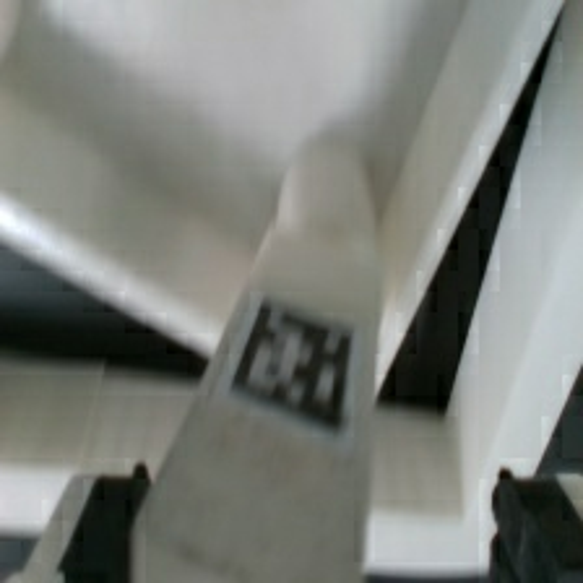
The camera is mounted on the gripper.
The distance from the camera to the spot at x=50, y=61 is 12.6 centimeters.
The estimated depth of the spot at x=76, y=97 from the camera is 13.0 centimeters.
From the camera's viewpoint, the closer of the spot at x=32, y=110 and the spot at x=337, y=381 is the spot at x=337, y=381.
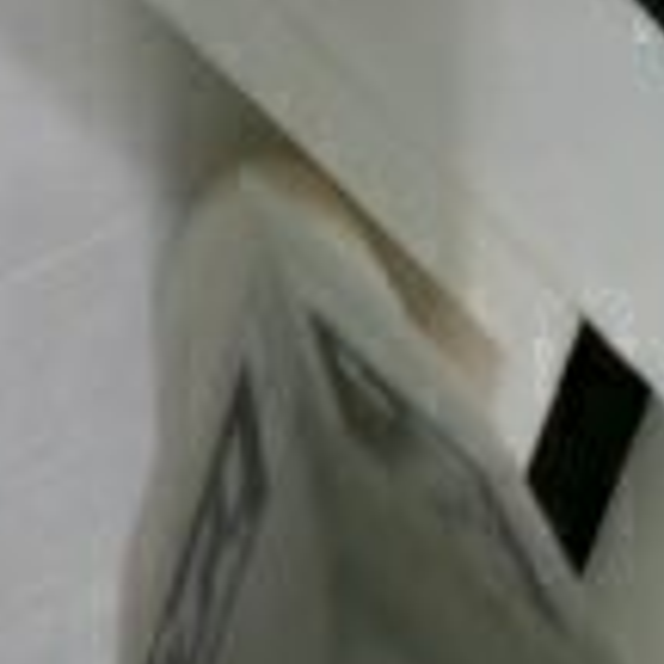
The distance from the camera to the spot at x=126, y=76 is 13.1 centimeters.
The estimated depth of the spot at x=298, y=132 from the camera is 11.0 centimeters.
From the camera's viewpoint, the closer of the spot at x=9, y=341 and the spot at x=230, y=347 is the spot at x=230, y=347.
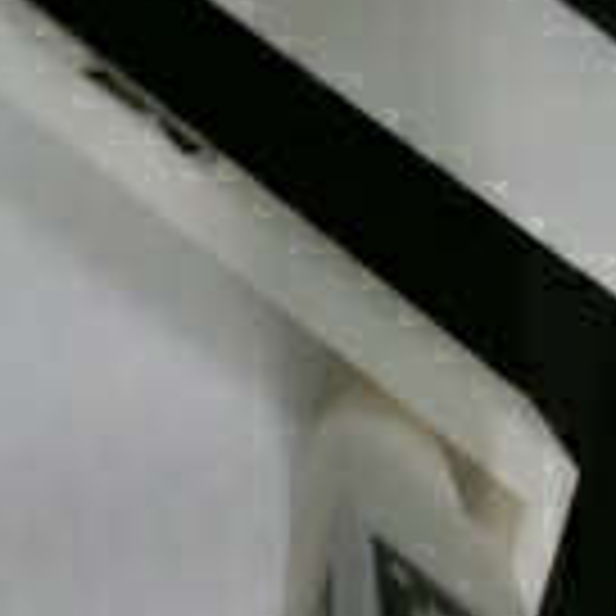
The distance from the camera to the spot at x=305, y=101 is 14.2 centimeters.
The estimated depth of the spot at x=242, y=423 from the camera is 14.7 centimeters.
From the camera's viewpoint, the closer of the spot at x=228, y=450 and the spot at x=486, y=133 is the spot at x=486, y=133.
